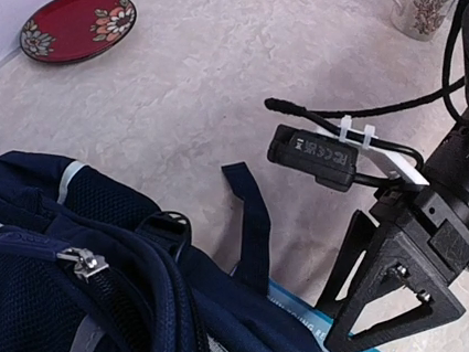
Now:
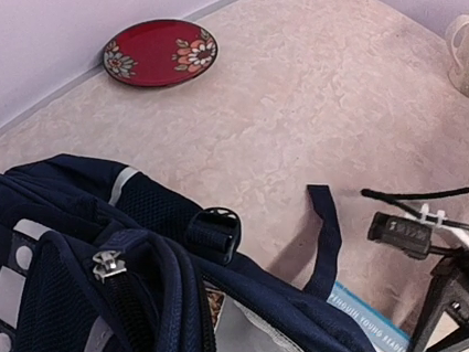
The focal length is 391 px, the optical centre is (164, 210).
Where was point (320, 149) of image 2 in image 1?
[249, 105]
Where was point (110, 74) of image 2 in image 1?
[28, 54]
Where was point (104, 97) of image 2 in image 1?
[23, 78]
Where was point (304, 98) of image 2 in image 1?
[230, 54]
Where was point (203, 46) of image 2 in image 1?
[122, 13]
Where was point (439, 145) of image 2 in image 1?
[383, 89]
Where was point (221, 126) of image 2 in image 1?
[141, 92]
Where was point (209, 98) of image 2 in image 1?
[129, 66]
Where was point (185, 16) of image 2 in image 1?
out of view
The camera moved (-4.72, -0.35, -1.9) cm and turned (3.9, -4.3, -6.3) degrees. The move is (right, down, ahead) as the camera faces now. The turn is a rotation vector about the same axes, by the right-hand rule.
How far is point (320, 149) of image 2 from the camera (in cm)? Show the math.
Match in image 1: (249, 105)
Lens distortion: too large to triangulate
Depth by eye: about 42.4 cm
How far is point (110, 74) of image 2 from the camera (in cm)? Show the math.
Match in image 1: (28, 54)
Lens distortion: too large to triangulate
Depth by eye: about 49.6 cm
